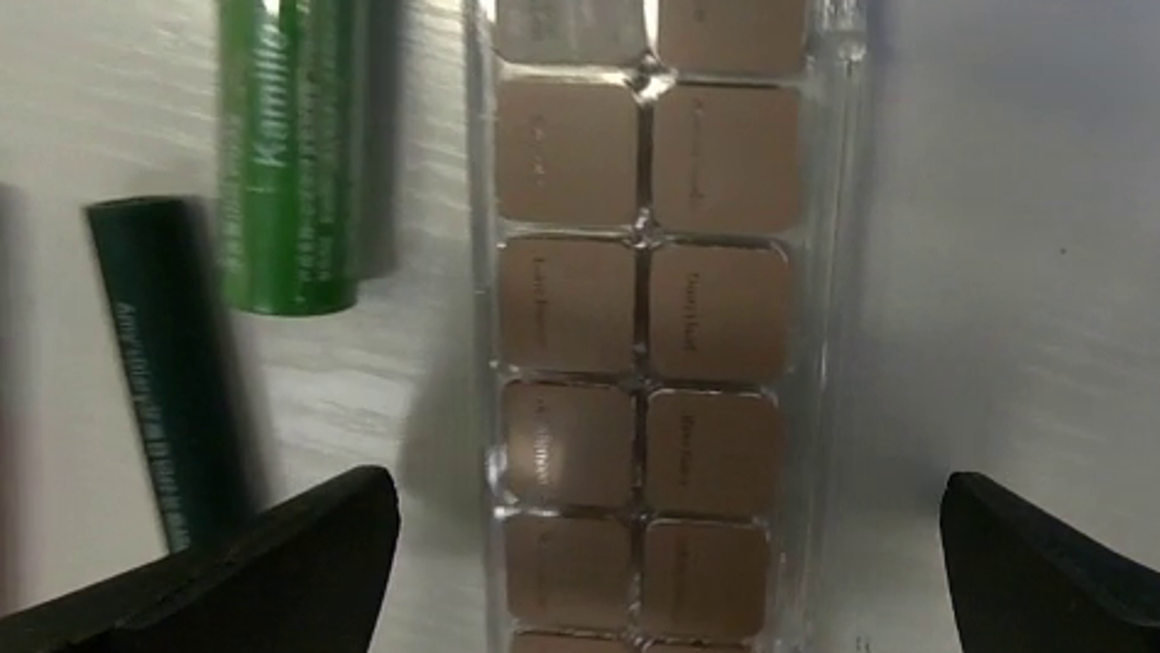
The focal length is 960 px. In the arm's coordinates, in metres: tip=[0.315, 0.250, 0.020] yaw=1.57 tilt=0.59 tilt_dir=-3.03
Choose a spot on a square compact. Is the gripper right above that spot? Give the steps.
Square compact: pixel (666, 35)
Going straight down, the gripper lands at: (664, 492)
Gap right in the picture ~ 0.002 m
Gap up in the picture ~ 0.067 m
Picture right, in the arm's axes = (cos(yaw), sin(yaw)) = (cos(1.57), sin(1.57)) = (0.001, 1.000)
Picture up, in the arm's axes = (-sin(yaw), cos(yaw)) = (-1.000, 0.001)
Move = gap right * picture right + gap up * picture up = 0.002 * (0.001, 1.000) + 0.067 * (-1.000, 0.001) = (-0.067, 0.002) m
Goal = tip + move = (0.315, 0.250) + (-0.067, 0.002) = (0.248, 0.252) m
Length of the move = sqrt((-0.067)**2 + 0.002**2) = 0.067 m
Lined up (within 0.02 m)? 0.067 >= 0.02, so no
